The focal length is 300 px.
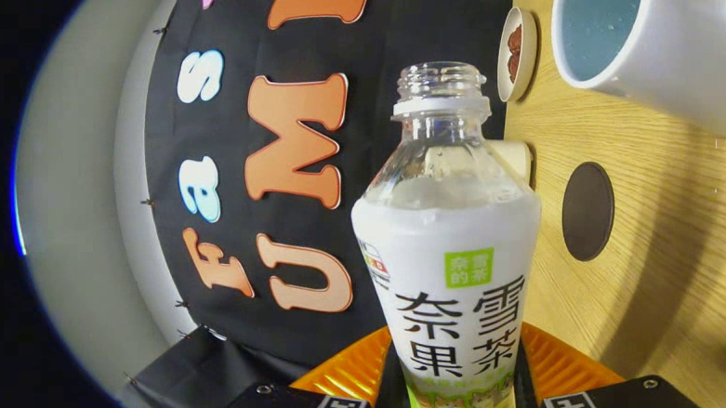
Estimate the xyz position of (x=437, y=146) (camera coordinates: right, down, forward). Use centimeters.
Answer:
(2.0, -1.9, 8.2)

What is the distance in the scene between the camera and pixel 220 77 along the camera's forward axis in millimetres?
752

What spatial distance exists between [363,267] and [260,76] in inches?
24.67

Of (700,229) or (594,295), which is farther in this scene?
(594,295)

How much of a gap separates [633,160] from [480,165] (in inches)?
6.26

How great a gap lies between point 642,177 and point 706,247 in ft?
0.249

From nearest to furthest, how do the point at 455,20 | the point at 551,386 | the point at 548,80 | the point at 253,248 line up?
1. the point at 551,386
2. the point at 548,80
3. the point at 455,20
4. the point at 253,248

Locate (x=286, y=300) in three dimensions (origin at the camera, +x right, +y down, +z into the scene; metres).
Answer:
(-0.261, 0.343, 0.913)

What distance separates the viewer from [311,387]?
0.090 m

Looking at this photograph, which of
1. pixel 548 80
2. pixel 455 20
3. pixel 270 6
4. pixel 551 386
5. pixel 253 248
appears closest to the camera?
pixel 551 386

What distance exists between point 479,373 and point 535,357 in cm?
2.5

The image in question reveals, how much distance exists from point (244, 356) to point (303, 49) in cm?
120.0

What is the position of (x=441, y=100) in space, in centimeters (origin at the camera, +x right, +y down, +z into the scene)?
(2.1, -3.4, 8.0)

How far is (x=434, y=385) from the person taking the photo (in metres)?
0.094

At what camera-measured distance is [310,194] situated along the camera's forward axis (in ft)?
2.478

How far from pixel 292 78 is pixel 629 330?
0.795 metres

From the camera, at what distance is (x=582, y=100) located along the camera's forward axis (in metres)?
0.219

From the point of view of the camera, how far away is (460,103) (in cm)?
7.9

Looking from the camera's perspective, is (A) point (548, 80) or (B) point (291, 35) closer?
(A) point (548, 80)

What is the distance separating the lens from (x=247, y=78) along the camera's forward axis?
722 millimetres

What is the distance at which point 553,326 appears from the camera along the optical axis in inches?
9.49

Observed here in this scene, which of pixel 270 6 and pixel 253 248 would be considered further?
pixel 253 248

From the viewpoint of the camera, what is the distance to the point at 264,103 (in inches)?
28.37
